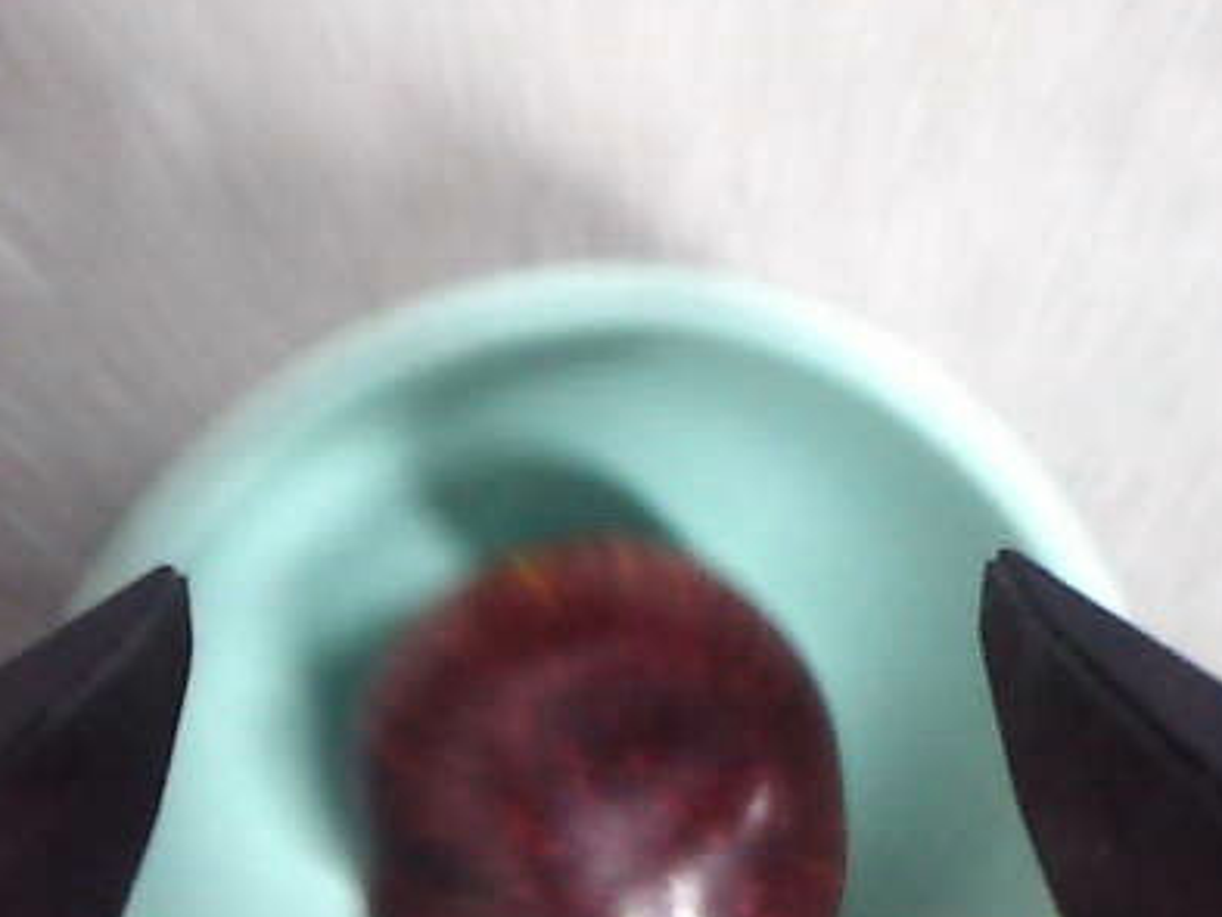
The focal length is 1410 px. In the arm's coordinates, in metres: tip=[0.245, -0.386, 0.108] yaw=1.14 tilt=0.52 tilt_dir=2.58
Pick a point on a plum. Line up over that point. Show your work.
Plum: at (607, 787)
Going straight down, the gripper lands at: (576, 572)
Error right in the image ~ 0.002 m
Error up in the image ~ -0.022 m
Image right, in the arm's axes = (cos(yaw), sin(yaw)) = (cos(1.14), sin(1.14)) = (0.418, 0.909)
Image up, in the arm's axes = (-sin(yaw), cos(yaw)) = (-0.909, 0.418)
Move = error right * image right + error up * image up = 0.002 * (0.418, 0.909) + (-0.022) * (-0.909, 0.418) = (0.021, -0.007) m
Target = tip + move = (0.245, -0.386) + (0.021, -0.007) = (0.266, -0.393) m
Distance to move = sqrt(0.021**2 + (-0.007)**2) = 0.022 m
Lined up before the move (within 0.02 m)? 0.022 >= 0.02, so no
